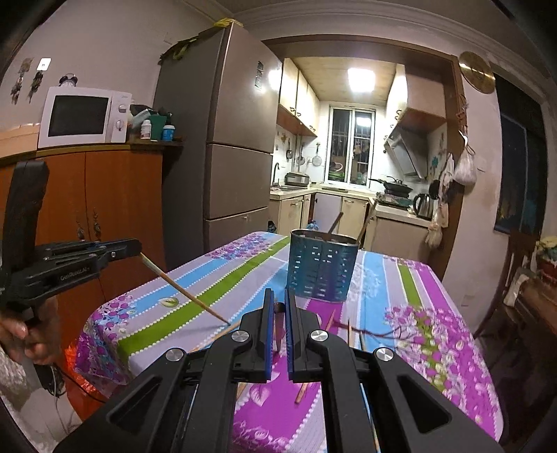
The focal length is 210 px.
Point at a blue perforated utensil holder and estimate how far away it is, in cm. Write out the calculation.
Pixel: (322, 268)
Endpoints: (315, 299), (326, 232)
Size in pixels = sqrt((326 - 315)^2 + (299 - 232)^2) = 68 px
Real size ≈ 15.9 cm
Depth = focal length * real size / size in pixels = 210 * 15.9 / 68 = 49.1 cm
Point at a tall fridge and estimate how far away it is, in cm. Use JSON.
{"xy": [226, 139], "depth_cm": 91.6}
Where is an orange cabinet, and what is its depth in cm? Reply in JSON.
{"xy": [104, 195], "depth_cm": 65.1}
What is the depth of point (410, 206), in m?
1.772
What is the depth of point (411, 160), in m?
1.814
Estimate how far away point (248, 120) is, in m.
1.009
